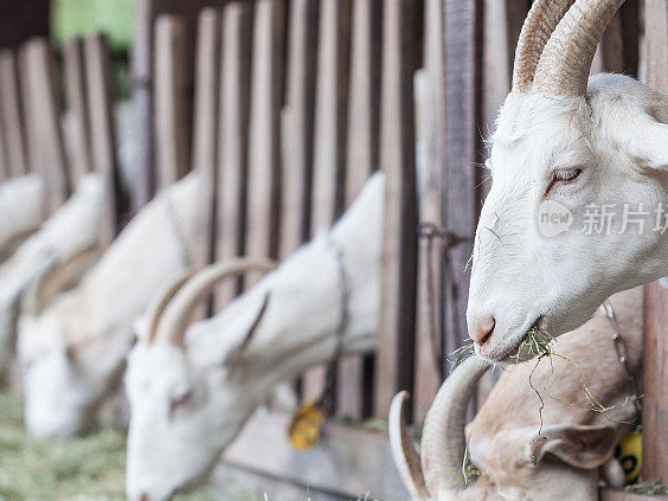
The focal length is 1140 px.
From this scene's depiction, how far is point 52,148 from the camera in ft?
22.3

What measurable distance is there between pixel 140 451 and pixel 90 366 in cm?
127

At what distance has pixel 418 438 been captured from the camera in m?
3.67

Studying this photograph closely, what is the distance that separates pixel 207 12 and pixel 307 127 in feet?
3.30

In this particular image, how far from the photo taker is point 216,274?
403 centimetres

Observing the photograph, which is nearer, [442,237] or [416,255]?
[442,237]

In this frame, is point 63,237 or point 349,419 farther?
point 63,237

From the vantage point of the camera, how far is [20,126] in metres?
7.26

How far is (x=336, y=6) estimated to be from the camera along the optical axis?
4.46 m

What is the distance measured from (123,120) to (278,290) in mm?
4080

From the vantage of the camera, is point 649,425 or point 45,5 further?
point 45,5

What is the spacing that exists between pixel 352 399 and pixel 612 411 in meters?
1.52

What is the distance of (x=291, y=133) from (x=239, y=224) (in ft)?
1.81

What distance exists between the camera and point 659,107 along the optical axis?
2.29m

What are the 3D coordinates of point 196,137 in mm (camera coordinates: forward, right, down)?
(5522, -669, -545)

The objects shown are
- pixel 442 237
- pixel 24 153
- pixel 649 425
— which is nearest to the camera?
pixel 649 425

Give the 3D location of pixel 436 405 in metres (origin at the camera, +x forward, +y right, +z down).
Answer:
(2.82, 0.25, 0.38)

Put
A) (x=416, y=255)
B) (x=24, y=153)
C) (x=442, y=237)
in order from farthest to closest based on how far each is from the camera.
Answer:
1. (x=24, y=153)
2. (x=416, y=255)
3. (x=442, y=237)

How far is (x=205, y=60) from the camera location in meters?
5.34

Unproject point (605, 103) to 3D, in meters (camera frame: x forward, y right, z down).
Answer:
(2.29, 0.54, -0.29)

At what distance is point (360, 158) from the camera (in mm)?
4379

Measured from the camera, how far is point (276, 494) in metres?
4.61

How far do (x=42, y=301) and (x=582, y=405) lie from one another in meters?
3.28
